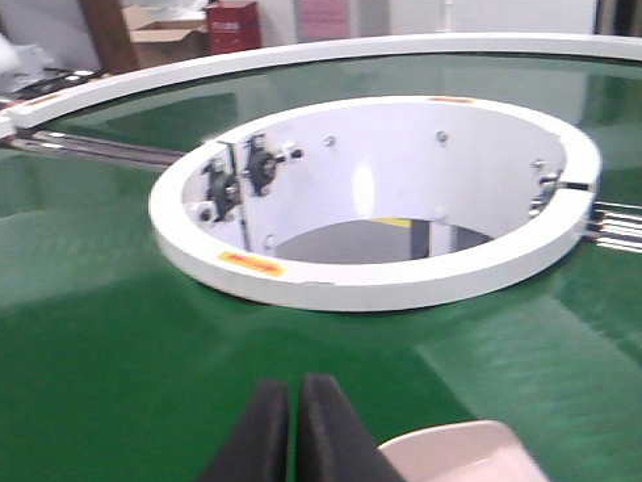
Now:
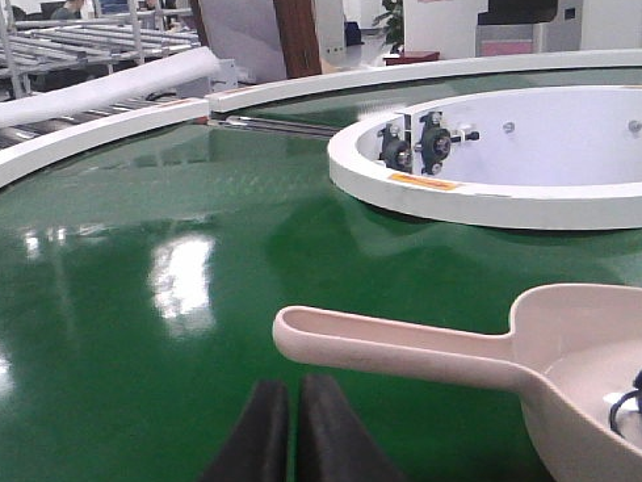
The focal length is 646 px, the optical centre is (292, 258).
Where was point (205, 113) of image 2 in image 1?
[8, 132]
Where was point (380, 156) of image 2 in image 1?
[208, 195]
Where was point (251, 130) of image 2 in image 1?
[63, 156]
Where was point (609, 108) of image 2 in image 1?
[419, 120]
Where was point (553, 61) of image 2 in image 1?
[366, 47]
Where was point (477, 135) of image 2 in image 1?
[301, 153]
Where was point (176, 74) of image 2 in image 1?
out of view
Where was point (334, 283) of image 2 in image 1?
[170, 409]
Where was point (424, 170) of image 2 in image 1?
[254, 192]
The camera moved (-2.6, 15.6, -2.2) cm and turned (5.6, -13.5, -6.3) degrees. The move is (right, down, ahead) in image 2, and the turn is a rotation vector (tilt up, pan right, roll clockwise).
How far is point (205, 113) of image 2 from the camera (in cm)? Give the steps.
In image 1: (8, 132)
Lens distortion: small
With the camera's turn undone = (8, 132) rotated by (-5.6, 13.5, 6.3) degrees = (189, 183)
Disparity in y = 183 - 113 = 70 px
Pixels from centre = 183 - 258 = -75 px
Depth = (focal length * move down - pixels from centre * move ahead) / disparity = (646 * 15.6 - (-75) * (-2.2)) / 70 = (10077.6 - 165) / 70 = 9912.6 / 70 = 141.6 cm
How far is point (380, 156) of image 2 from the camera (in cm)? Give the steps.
In image 1: (208, 195)
Lens distortion: small
With the camera's turn undone = (208, 195) rotated by (-5.6, 13.5, 6.3) degrees = (365, 258)
Disparity in y = 258 - 156 = 102 px
Pixels from centre = 258 - 258 = 0 px
Depth = (focal length * move down - pixels from centre * move ahead) / disparity = (646 * 15.6 - 0 * (-2.2)) / 102 = (10077.6 - 0) / 102 = 10077.6 / 102 = 98.8 cm
